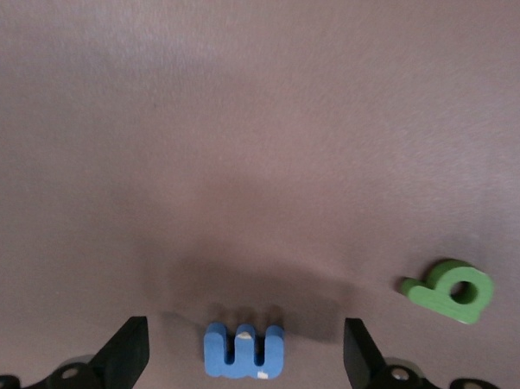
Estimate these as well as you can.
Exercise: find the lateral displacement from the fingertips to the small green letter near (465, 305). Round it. right: 9 centimetres
